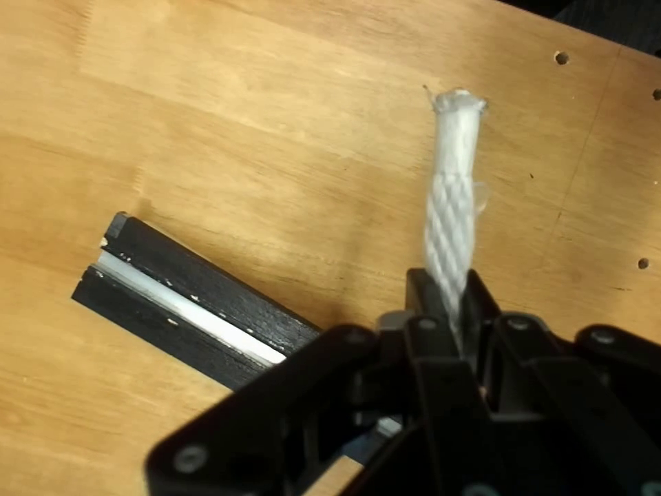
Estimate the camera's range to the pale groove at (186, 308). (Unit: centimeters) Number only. 35.1
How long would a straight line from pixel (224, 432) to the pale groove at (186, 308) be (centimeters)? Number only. 27.3
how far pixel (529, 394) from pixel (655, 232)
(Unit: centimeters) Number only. 37.0
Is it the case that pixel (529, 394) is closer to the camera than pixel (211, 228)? yes
